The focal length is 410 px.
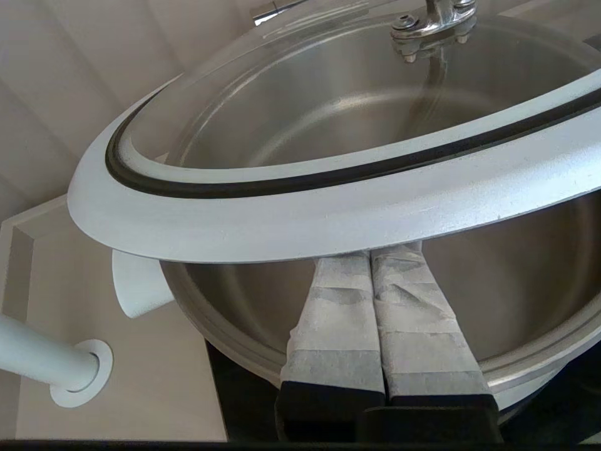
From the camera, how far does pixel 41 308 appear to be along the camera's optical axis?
0.414 metres

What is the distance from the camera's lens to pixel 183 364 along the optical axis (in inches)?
13.55

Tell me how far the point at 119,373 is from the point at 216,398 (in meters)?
0.093

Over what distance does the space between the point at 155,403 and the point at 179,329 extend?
6.1 centimetres

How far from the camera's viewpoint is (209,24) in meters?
0.425

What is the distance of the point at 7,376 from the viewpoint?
36.2 cm

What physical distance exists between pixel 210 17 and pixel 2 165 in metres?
0.272

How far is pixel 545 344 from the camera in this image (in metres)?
0.170

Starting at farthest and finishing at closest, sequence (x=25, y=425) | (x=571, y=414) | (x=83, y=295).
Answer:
(x=83, y=295) > (x=25, y=425) > (x=571, y=414)

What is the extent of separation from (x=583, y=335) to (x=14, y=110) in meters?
0.508

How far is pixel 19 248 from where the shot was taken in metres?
0.452

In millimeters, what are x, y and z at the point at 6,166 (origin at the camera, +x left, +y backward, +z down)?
(314, -458, -63)

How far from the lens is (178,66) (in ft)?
1.456

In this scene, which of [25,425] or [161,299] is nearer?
[161,299]

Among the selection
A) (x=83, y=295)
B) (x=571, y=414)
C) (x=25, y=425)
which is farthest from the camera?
(x=83, y=295)

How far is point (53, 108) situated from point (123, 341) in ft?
0.823

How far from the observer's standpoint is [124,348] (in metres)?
0.366

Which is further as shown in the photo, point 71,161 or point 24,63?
point 71,161

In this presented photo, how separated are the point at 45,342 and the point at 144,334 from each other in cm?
7.5

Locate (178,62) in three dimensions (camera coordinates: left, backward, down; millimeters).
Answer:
(128, -441, -171)

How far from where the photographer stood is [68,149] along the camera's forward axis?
467 millimetres

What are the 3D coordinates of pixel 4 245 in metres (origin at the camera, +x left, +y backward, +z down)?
(0.310, -0.447, 0.022)
